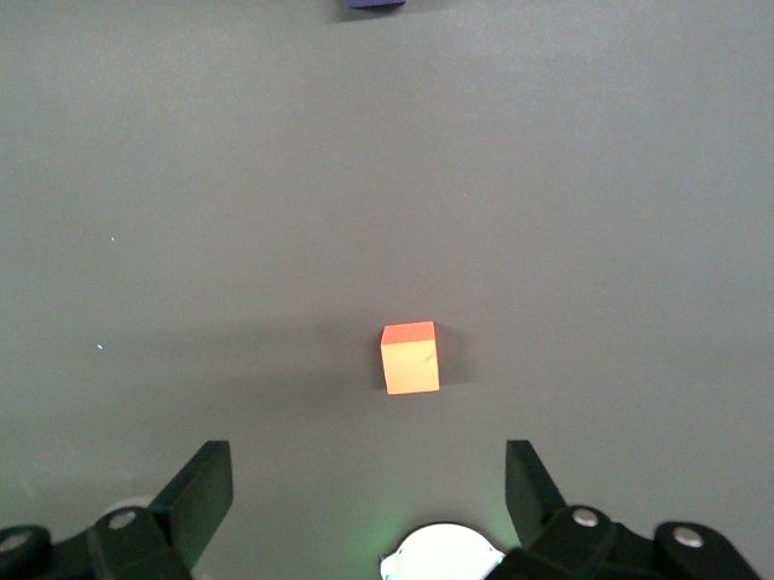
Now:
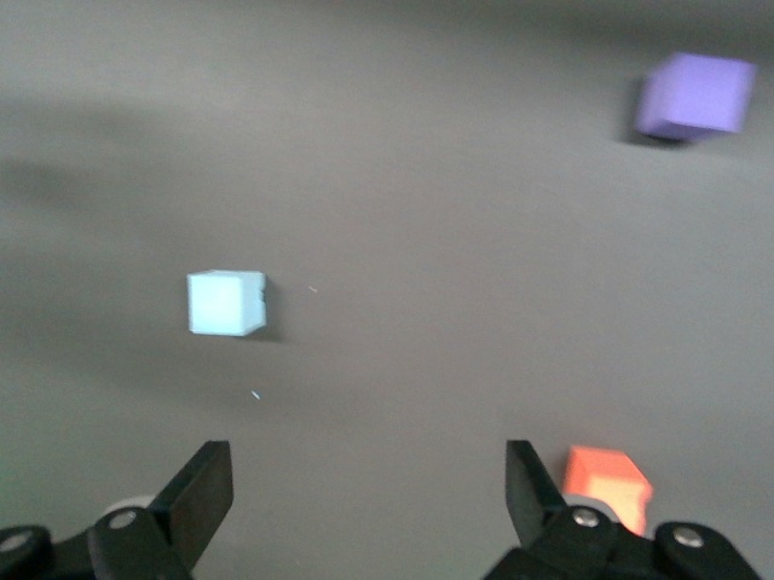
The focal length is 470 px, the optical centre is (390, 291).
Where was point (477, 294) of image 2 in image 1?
[255, 207]
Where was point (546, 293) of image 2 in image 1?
[315, 189]
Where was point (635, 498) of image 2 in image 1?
[429, 357]
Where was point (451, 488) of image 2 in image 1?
[294, 388]
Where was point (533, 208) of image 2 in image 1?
[278, 111]
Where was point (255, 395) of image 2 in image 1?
[100, 347]
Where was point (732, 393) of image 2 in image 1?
[513, 241]
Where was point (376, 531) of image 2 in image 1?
[244, 440]
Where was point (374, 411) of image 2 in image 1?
[205, 336]
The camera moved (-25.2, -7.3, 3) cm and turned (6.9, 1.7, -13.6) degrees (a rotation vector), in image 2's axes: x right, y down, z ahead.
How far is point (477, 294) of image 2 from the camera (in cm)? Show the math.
In image 1: (255, 207)
Lens distortion: small
Corrected for the turn = (255, 207) rotated by (-6.9, -1.7, 13.6) degrees = (259, 233)
Parallax in x = 259 - 477 = -218 px
Pixels from centre = 259 - 390 = -131 px
Depth = (focal length × move right - pixels from centre × move ahead) / parallax = (470 × (-25.2) - (-131) × 3) / (-218) = (-11844 - (-393)) / (-218) = -11451 / (-218) = 52.5 cm
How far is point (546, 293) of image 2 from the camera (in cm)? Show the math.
In image 1: (315, 189)
Lens distortion: small
Corrected for the turn = (315, 189) rotated by (-6.9, -1.7, 13.6) degrees = (322, 230)
Parallax in x = 322 - 546 = -224 px
Pixels from centre = 322 - 390 = -68 px
Depth = (focal length × move right - pixels from centre × move ahead) / parallax = (470 × (-25.2) - (-68) × 3) / (-224) = (-11844 - (-204)) / (-224) = -11640 / (-224) = 52.0 cm
